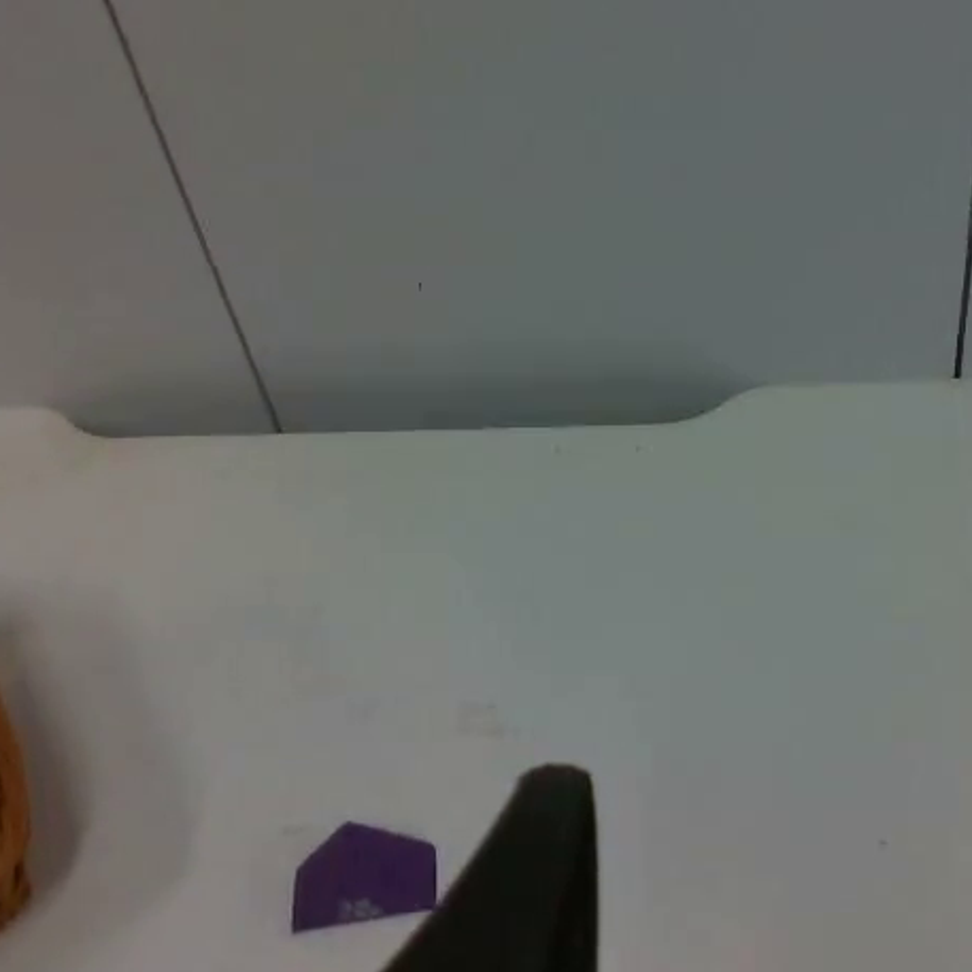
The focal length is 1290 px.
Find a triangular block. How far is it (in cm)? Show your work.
Position in the image: (366, 877)
Edge pixels: (295, 882), (435, 858)
Span in the image = √((435 - 295)² + (882 - 858)²) = 142 px
Real span ≈ 5.8 cm
Depth = focal length × real span / span in the image = 1290 × 5.8 / 142 = 52.7 cm
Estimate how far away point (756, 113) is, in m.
0.620
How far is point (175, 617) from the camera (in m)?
0.654
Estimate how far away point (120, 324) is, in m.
0.740
